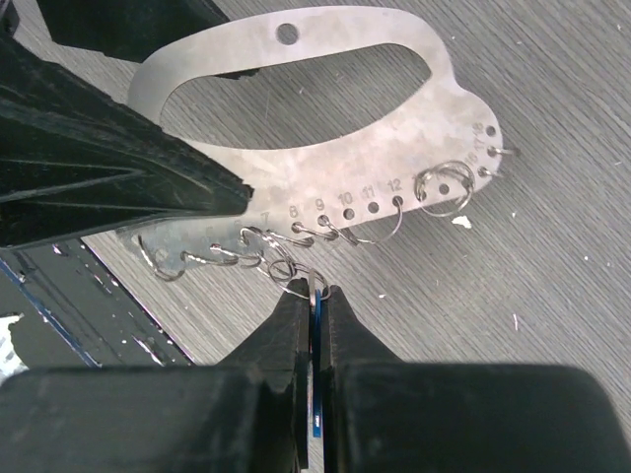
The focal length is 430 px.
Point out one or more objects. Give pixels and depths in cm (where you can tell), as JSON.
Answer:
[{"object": "blue-headed key", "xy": [315, 339], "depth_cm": 9.8}, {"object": "small ring", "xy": [324, 293]}]

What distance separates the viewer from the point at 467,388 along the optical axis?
33 millimetres

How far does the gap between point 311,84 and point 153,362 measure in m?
0.21

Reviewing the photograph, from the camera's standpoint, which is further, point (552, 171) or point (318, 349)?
point (552, 171)

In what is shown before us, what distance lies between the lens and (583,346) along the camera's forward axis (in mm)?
232

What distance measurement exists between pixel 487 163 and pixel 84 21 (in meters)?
0.16

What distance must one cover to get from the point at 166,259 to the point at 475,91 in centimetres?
17.6

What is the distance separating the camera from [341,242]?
0.826 ft

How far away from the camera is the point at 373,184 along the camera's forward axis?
6.22 inches

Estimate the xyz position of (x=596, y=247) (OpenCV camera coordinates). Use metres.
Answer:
(0.150, 0.006, 0.222)

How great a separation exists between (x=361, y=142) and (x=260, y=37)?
5.2cm

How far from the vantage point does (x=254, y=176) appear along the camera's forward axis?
0.500 feet

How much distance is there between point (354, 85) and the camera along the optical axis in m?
0.23

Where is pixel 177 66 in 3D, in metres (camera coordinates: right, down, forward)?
(-0.048, -0.059, 0.150)

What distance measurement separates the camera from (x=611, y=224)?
21.8 cm

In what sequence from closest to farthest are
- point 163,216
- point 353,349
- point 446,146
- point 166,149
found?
1. point 353,349
2. point 166,149
3. point 163,216
4. point 446,146

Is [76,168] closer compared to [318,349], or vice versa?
[318,349]

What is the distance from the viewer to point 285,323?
104mm
